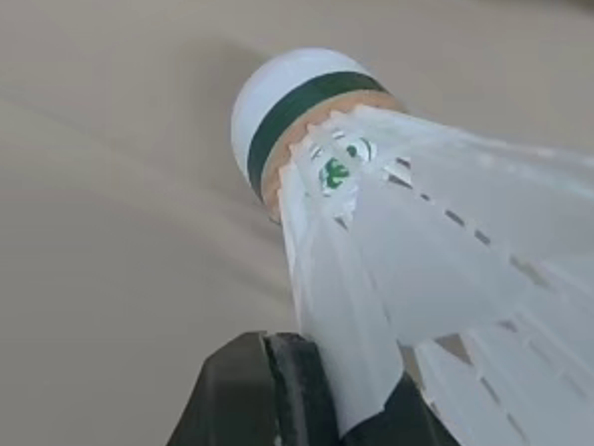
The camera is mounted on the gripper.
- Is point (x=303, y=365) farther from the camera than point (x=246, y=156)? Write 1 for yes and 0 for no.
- 0
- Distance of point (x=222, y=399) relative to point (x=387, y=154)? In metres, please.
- 0.058 m
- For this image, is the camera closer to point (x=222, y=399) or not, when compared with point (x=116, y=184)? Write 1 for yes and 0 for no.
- 1
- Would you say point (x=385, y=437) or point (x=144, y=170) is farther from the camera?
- point (x=144, y=170)
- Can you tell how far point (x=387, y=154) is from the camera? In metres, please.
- 0.116 m
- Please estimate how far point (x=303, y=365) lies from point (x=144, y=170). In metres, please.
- 0.066 m
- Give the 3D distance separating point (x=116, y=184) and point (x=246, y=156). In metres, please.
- 0.022 m
